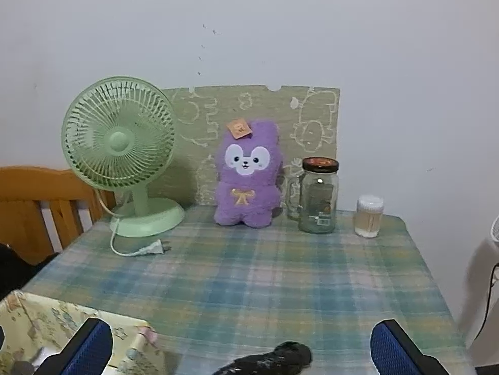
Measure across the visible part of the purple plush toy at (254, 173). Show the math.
True size ~ 11.9 cm
Endpoints: (218, 173), (277, 173)
Size in the image = 277 - 218 = 59 px
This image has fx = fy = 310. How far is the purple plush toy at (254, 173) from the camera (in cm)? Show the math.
Distance = focal length * true size / size in the image = 310 * 11.9 / 59 = 62.5 cm
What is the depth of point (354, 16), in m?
0.501
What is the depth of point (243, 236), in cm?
61.1
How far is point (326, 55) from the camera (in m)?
0.554
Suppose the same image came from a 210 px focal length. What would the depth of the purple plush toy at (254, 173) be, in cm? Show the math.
Distance = focal length * true size / size in the image = 210 * 11.9 / 59 = 42.4 cm
